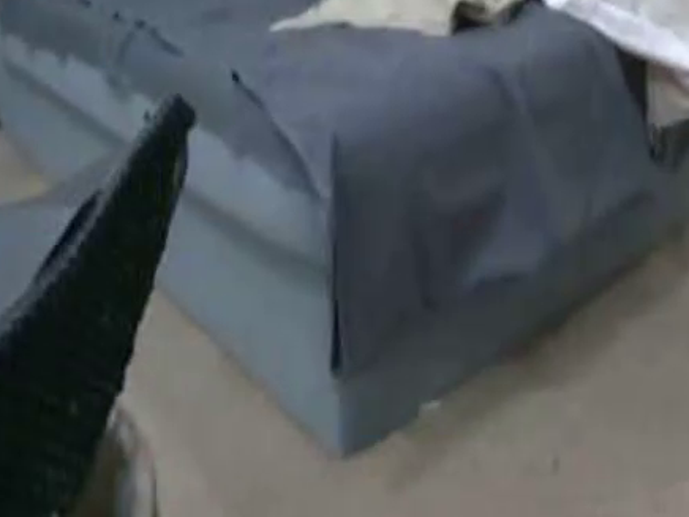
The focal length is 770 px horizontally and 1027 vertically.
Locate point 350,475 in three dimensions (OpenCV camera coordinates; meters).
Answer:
(0.009, 0.159, 0.789)

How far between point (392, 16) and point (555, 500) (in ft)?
1.415

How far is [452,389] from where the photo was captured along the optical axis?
0.861 metres

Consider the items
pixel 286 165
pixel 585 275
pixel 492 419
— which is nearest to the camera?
pixel 286 165

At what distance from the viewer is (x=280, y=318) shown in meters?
0.817

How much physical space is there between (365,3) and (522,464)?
0.437 meters

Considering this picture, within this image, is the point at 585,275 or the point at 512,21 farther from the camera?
the point at 585,275

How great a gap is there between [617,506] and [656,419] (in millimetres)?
118

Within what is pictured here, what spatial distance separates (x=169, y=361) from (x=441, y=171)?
0.433 meters

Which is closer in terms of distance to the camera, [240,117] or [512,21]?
[240,117]

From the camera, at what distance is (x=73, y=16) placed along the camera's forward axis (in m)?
1.134

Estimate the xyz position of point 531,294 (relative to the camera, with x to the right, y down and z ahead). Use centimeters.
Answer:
(22.3, 3.3, 90.1)

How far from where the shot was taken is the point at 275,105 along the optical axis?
2.330 feet

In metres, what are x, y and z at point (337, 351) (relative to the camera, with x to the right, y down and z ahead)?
(-0.003, 0.061, 0.702)

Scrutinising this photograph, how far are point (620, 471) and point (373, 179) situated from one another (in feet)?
1.036

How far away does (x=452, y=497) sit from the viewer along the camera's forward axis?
2.428 feet

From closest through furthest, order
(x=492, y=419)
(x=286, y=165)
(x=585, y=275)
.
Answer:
(x=286, y=165)
(x=492, y=419)
(x=585, y=275)

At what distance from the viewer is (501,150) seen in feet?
2.480

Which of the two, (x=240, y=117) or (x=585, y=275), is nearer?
(x=240, y=117)

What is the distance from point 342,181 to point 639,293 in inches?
19.17

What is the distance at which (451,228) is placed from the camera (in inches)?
29.03

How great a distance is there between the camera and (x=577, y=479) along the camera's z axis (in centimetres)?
72.6

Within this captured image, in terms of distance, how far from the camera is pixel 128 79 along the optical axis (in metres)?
0.977
